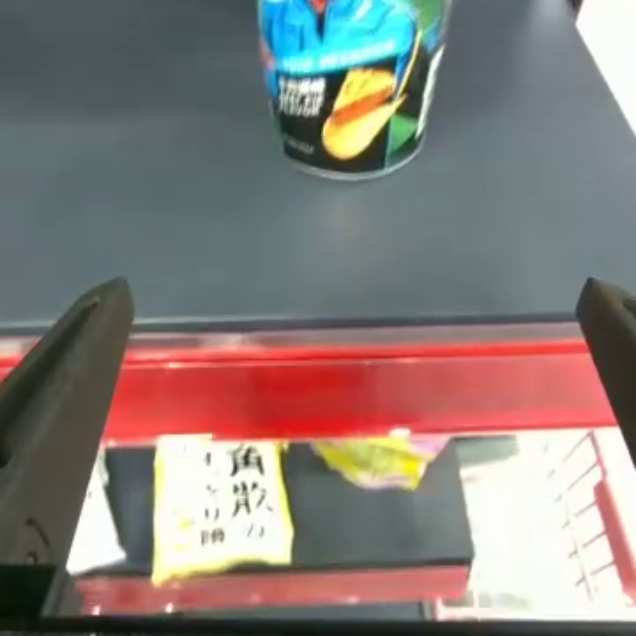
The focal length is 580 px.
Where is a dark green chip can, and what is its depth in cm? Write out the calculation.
Location: (355, 80)
Edges: (269, 90), (431, 90)
Size in pixels = 431 − 269 = 162 px
True size ≈ 6.4 cm
Distance from the camera = focal length × true size / size in pixels = 580 × 6.4 / 162 = 22.9 cm
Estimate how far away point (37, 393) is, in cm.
8.8
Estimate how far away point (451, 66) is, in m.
0.29
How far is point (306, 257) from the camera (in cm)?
22.5
